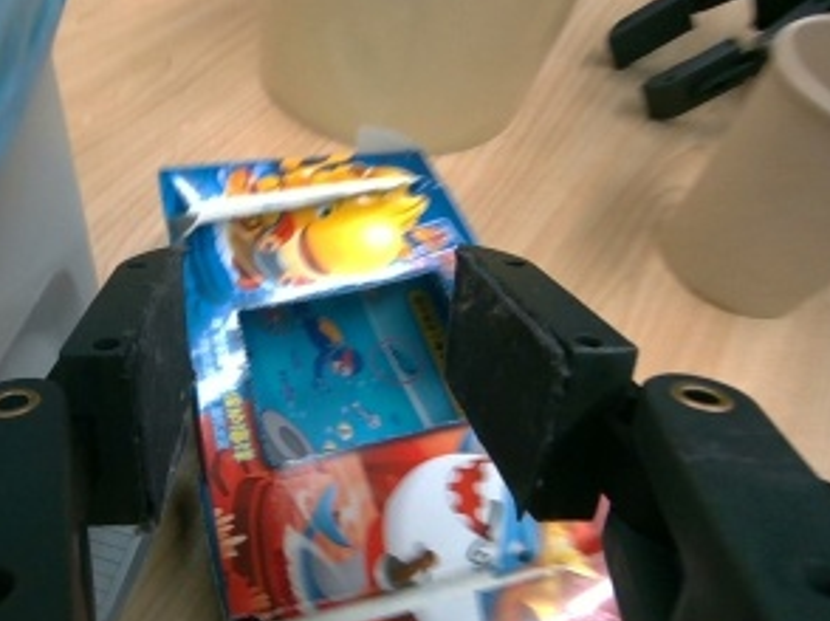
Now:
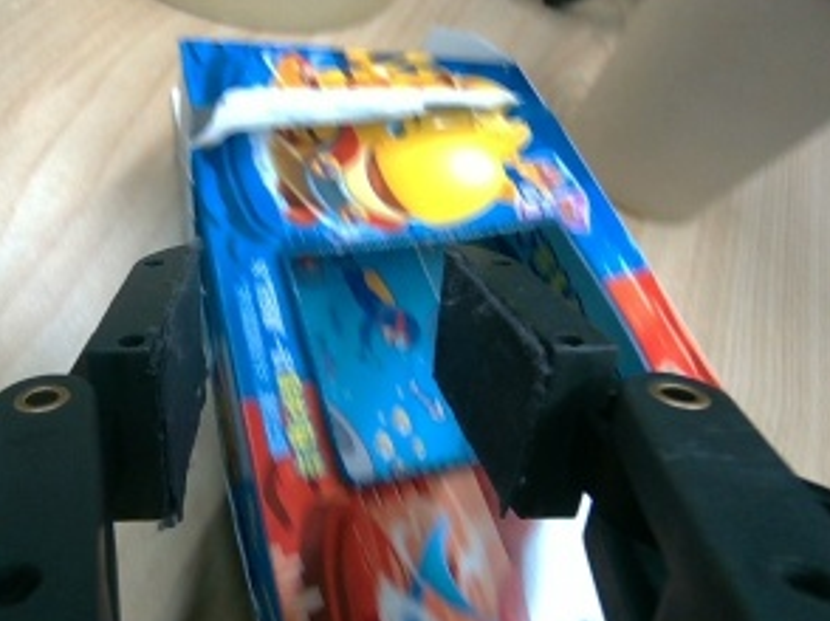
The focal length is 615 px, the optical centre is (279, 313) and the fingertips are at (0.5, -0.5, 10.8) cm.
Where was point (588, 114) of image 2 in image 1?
[685, 217]
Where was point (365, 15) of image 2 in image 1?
[488, 135]
